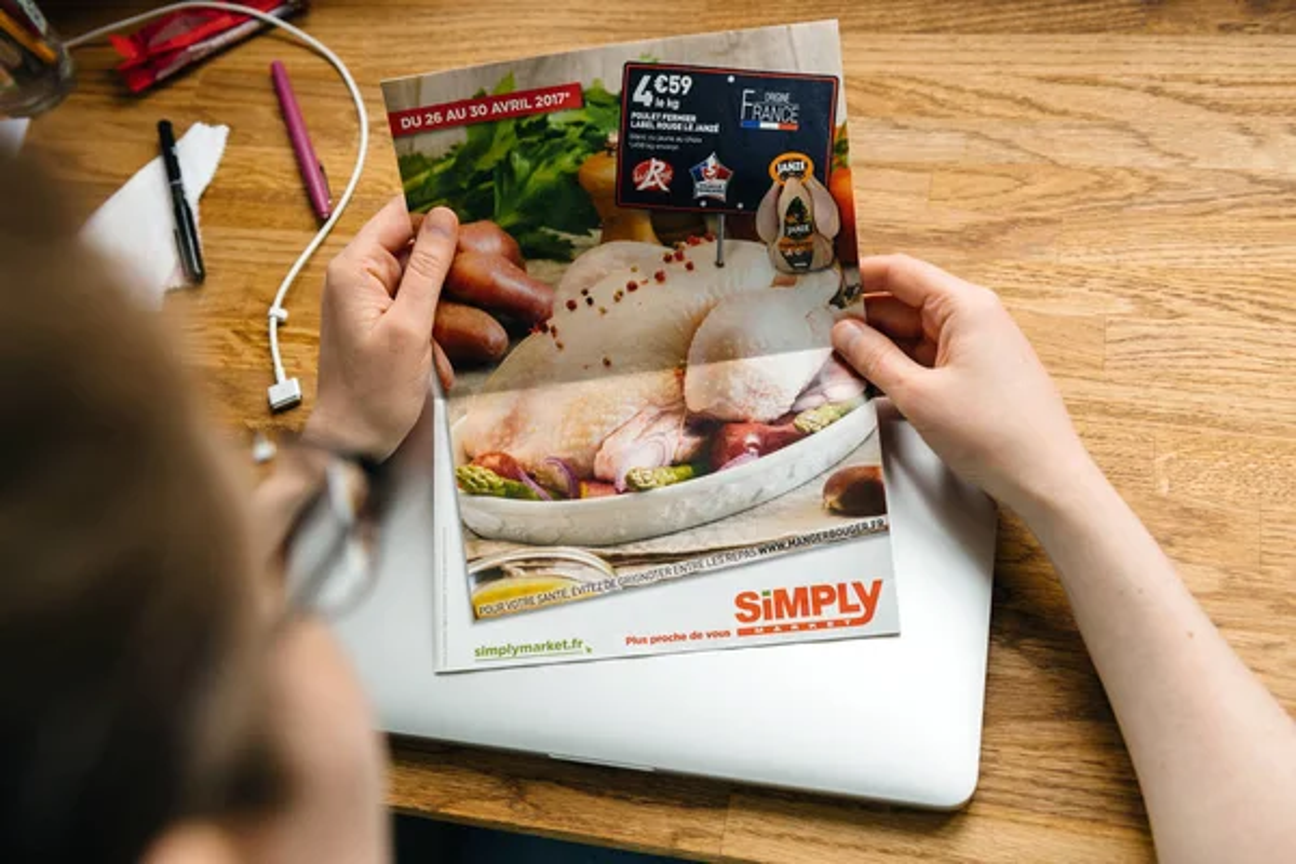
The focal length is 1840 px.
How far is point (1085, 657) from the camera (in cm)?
77.3
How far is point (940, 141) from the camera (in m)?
0.89
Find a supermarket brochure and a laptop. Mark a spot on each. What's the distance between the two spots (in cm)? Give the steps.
Supermarket brochure: at (649, 353), depth ~ 81.4 cm
Laptop: at (722, 692), depth ~ 77.4 cm
Offset in the image plane ~ 14.8 cm
Depth offset = 81.4 - 77.4 = 4.0 cm
Total distance = sqrt(offset in the image plane**2 + depth offset**2) = sqrt(14.8**2 + 4.0**2) = 15.3 cm
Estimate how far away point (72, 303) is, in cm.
46.6
